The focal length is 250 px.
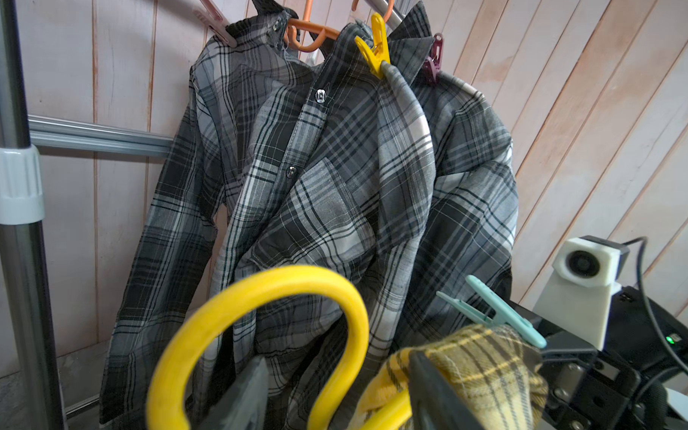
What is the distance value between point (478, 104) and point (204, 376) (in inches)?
16.81

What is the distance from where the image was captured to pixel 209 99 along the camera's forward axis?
0.348 m

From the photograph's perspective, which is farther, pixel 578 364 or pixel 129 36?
pixel 129 36

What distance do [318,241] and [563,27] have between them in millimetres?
694

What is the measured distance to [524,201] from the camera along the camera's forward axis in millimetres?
611

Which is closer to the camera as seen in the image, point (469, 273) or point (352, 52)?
point (352, 52)

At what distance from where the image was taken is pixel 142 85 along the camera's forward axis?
386 millimetres

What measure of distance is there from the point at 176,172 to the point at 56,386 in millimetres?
255

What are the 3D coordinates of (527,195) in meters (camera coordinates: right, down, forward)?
(0.430, -0.042, 0.608)

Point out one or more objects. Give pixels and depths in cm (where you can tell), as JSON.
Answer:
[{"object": "yellow clothespin", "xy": [378, 45], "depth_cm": 21.7}, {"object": "yellow hanger", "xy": [257, 302]}]

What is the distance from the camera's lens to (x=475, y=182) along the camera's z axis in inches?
10.57

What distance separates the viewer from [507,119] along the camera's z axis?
24.19 inches

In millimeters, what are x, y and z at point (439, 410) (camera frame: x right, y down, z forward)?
(24, 47, 65)

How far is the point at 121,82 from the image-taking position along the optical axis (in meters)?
0.367

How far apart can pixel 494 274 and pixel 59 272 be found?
0.634 m

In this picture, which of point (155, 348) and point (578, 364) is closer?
point (578, 364)

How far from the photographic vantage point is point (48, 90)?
0.318 meters

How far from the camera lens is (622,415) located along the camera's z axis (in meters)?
0.185
